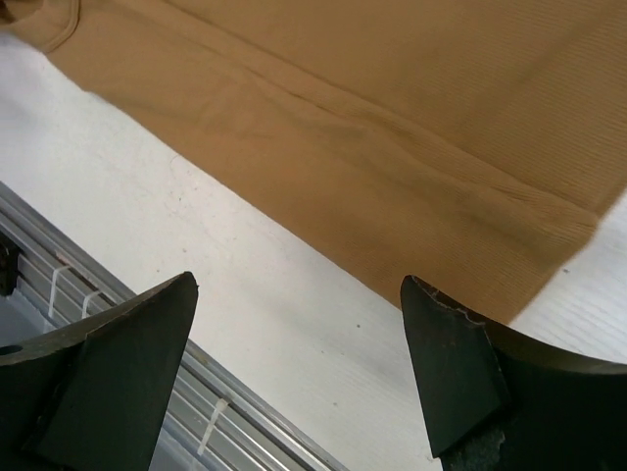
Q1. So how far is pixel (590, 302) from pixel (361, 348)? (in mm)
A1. Around 124 mm, point to point.

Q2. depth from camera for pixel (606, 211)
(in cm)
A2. Approximately 16.6 cm.

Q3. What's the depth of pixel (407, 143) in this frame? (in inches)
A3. I'd say 7.7 in.

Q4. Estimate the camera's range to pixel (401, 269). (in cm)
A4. Depth: 21.0 cm.

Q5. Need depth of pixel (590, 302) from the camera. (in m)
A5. Looks like 0.178 m.

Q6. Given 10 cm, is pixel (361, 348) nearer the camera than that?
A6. no

